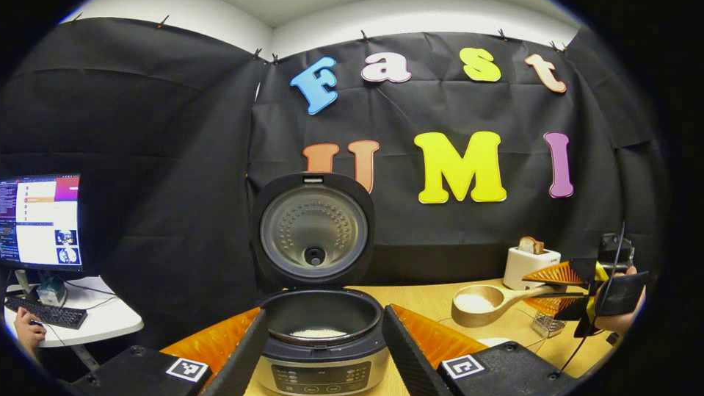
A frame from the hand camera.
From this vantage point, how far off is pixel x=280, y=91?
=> I'd estimate 102.3 cm.
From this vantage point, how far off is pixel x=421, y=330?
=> I'd estimate 10.1 cm.
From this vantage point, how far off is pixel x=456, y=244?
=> I'd estimate 74.3 cm.
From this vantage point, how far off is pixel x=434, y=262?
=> I'd estimate 77.0 cm.
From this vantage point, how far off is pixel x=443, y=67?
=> I'd estimate 76.7 cm.
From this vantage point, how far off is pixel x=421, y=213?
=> I'd estimate 78.3 cm.
